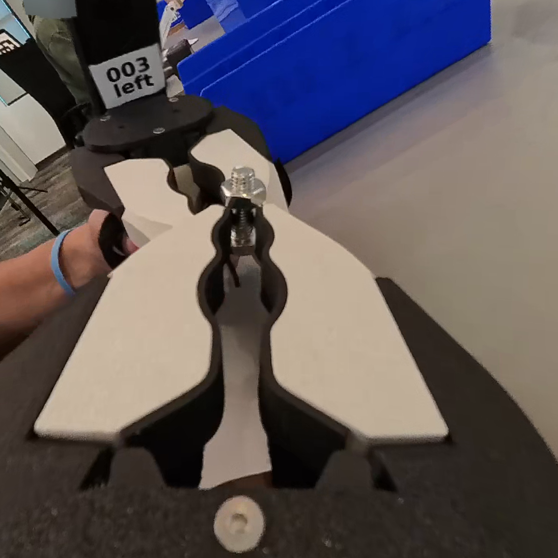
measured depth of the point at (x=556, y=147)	26.0 centimeters
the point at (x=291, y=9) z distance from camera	48.3 centimeters
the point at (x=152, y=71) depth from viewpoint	21.5 centimeters
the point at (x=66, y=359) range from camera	7.3 centimeters
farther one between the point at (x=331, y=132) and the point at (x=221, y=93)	the point at (x=331, y=132)
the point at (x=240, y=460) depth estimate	20.4 centimeters
